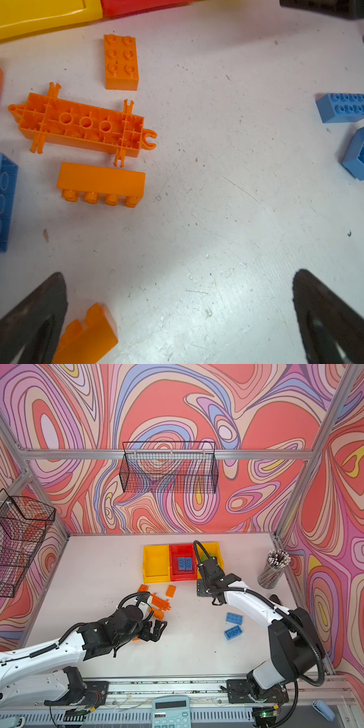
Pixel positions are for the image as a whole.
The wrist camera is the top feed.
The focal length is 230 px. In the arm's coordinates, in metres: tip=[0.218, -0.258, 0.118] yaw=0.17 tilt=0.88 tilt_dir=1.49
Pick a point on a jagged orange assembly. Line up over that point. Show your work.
Jagged orange assembly: at (83, 126)
Spot straight below the gripper: (137, 270)
Error right in the picture ~ -0.056 m
Error up in the picture ~ 0.112 m
Picture right, in the arm's axes = (cos(yaw), sin(yaw)) = (cos(0.17), sin(0.17)) = (0.986, 0.169)
Picture up, in the arm's axes = (-sin(yaw), cos(yaw)) = (-0.169, 0.986)
Move = error right * picture right + error up * picture up = -0.056 * (0.986, 0.169) + 0.112 * (-0.169, 0.986) = (-0.074, 0.101) m
Goal = tip + move = (0.218, -0.258) + (-0.074, 0.101) = (0.144, -0.157) m
Length of the move = sqrt((-0.074)**2 + 0.101**2) = 0.125 m
Already lined up (within 0.02 m)? 0.125 >= 0.02, so no
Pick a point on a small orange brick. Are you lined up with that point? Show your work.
Small orange brick: at (88, 333)
Spot straight below the gripper: (137, 270)
Error right in the picture ~ -0.034 m
Error up in the picture ~ -0.032 m
Picture right, in the arm's axes = (cos(yaw), sin(yaw)) = (cos(0.17), sin(0.17)) = (0.986, 0.169)
Picture up, in the arm's axes = (-sin(yaw), cos(yaw)) = (-0.169, 0.986)
Move = error right * picture right + error up * picture up = -0.034 * (0.986, 0.169) + (-0.032) * (-0.169, 0.986) = (-0.028, -0.037) m
Goal = tip + move = (0.218, -0.258) + (-0.028, -0.037) = (0.190, -0.295) m
Length of the move = sqrt((-0.028)**2 + (-0.037)**2) = 0.046 m
Lined up (within 0.02 m)? 0.046 >= 0.02, so no
